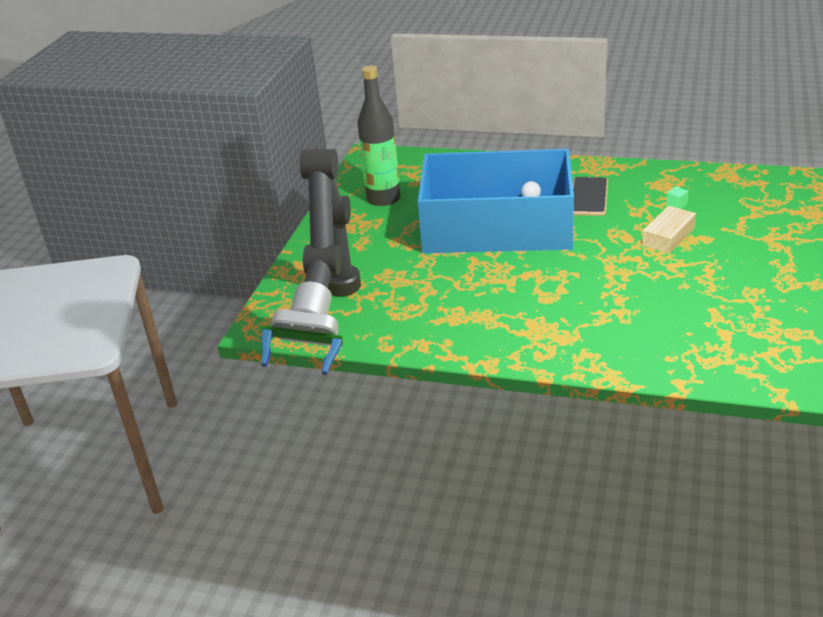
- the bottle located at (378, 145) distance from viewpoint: 7.0 feet
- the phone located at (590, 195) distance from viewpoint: 7.1 feet
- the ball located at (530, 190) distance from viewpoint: 6.8 feet
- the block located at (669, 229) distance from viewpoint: 6.5 feet
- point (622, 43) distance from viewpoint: 14.6 feet
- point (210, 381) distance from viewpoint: 9.1 feet
